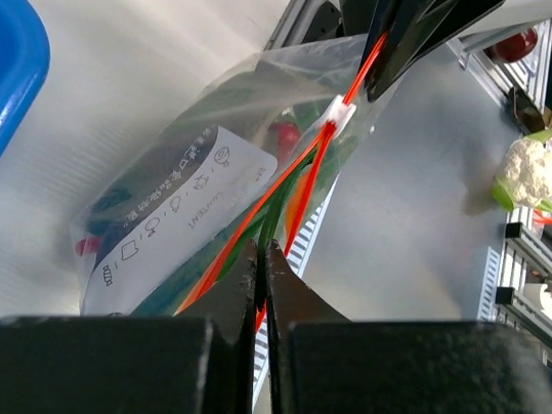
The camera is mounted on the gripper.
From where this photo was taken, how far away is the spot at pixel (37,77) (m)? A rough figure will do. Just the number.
0.21
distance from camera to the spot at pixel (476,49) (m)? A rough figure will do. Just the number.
0.73
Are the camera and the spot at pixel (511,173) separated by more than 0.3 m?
yes
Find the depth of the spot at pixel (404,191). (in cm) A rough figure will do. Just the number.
57
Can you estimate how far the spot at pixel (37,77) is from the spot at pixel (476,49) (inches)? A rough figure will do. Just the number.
29
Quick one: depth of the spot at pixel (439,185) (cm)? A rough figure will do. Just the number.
62
